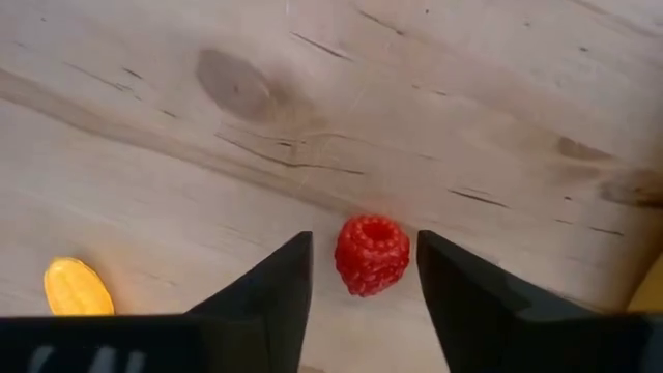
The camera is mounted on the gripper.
1. What's the camera depth reading for the red raspberry?
4.0 inches.
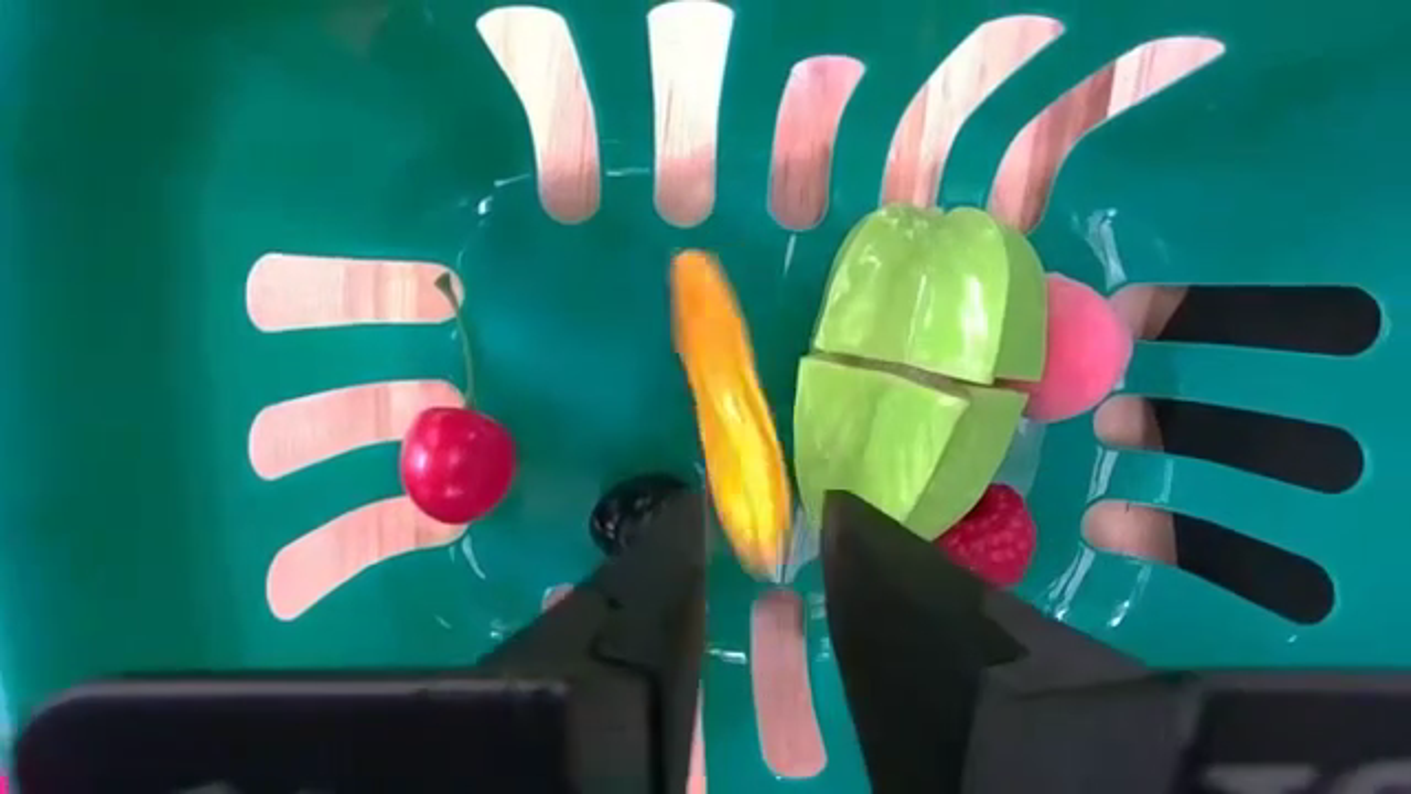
2. What's the camera depth reading for the red cherry?
6.0 inches.
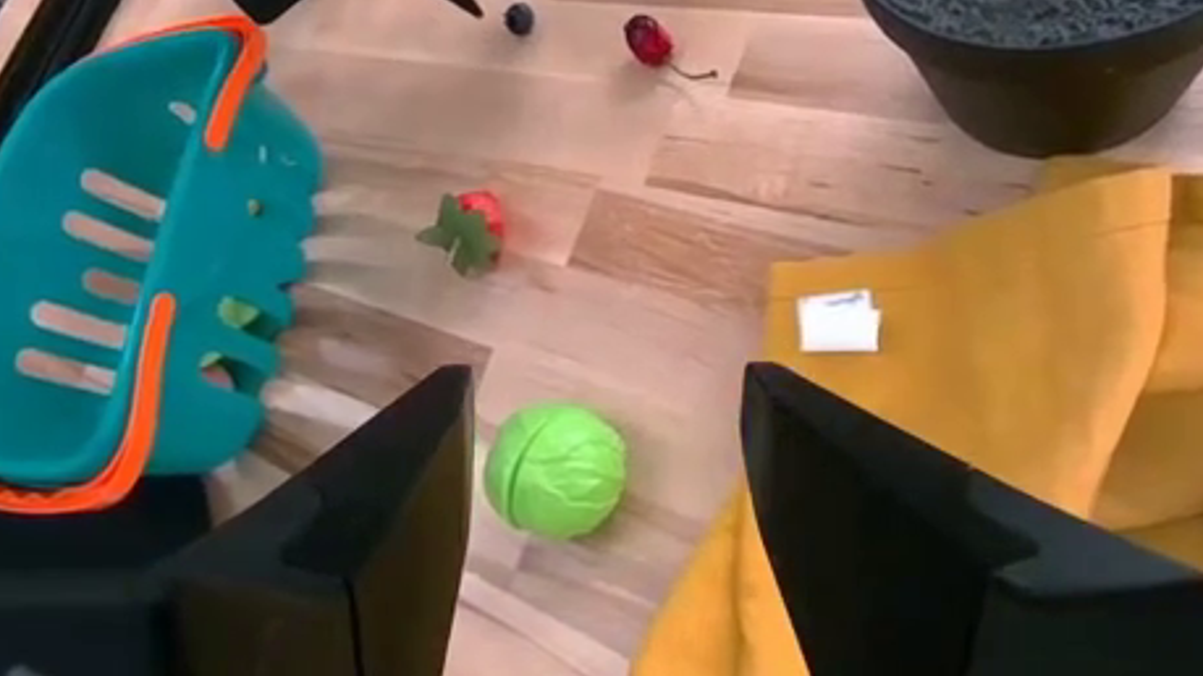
3. What's the camera depth reading for the dark red cherry?
15.0 inches.
